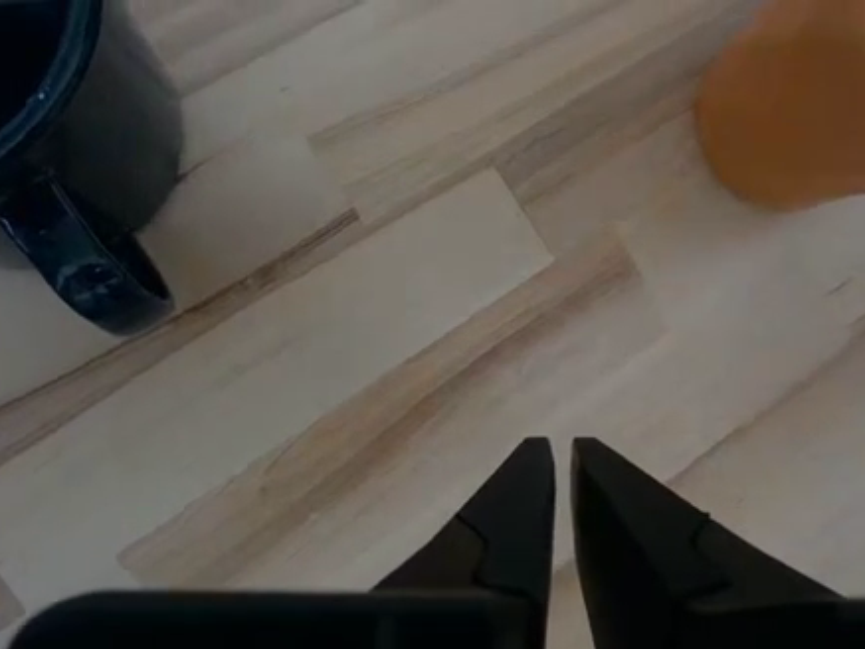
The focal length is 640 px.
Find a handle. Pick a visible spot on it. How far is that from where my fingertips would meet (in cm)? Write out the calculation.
Where the fingertips would meet: at (564, 474), depth ≈ 11.0 cm
Handle: at (86, 254), depth ≈ 14.7 cm
Forward = object depth − fingertip depth = 14.7 − 11.0 = 3.7 cm
Right of the fingertips ≈ -10.7 cm
Down from the fingertips ≈ -4.4 cm
Distance = √(forward² + right² + down²) = √(3.7² + (-10.7)² + (-4.4)²) = 12.1 cm
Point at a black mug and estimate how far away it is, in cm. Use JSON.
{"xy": [28, 131], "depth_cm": 12.0}
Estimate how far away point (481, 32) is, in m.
0.235
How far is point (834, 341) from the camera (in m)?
0.263
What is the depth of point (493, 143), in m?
0.235
